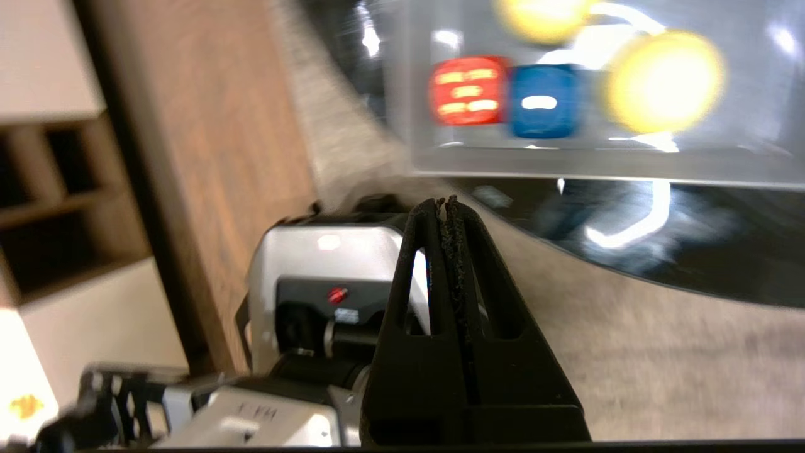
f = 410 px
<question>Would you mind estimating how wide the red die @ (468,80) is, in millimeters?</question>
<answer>55</answer>
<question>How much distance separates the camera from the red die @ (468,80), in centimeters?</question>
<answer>29.5</answer>
